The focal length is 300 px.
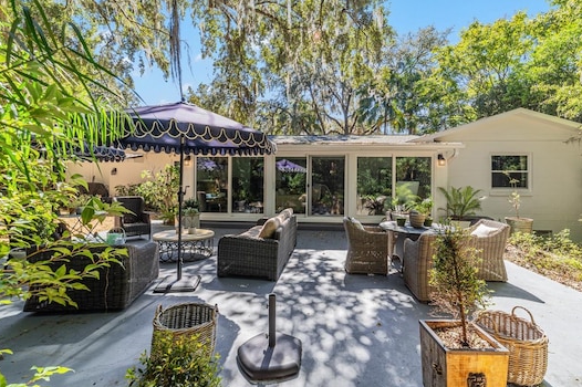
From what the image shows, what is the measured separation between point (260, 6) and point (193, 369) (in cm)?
726

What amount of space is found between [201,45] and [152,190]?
4.54 m

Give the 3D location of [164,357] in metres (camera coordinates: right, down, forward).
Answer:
(-0.61, 0.79, 1.51)

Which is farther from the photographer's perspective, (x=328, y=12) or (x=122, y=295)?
(x=328, y=12)

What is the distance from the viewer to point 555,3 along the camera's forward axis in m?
11.2

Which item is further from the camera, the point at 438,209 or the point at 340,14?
the point at 438,209

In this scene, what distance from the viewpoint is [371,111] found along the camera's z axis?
53.5 feet

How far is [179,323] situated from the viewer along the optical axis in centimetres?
264

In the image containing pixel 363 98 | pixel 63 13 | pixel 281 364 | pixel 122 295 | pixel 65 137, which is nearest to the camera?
pixel 65 137

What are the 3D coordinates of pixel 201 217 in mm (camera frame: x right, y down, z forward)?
(-2718, 714, 9461)

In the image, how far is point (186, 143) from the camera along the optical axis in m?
4.36

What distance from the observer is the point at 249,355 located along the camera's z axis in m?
2.63

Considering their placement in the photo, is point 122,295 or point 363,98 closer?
point 122,295

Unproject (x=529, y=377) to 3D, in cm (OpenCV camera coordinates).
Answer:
(177, 136, 222)

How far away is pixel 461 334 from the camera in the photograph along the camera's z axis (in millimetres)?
2110

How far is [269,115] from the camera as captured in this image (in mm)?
18028

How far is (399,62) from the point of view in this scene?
16869 mm

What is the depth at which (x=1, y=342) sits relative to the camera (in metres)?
2.93

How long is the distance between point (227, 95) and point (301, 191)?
20.7ft

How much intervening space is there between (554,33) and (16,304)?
18946 mm

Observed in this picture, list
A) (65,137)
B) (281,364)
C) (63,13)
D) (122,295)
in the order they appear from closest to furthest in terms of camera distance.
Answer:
(65,137)
(281,364)
(122,295)
(63,13)

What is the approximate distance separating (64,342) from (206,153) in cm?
292

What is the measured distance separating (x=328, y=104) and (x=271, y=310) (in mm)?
16700
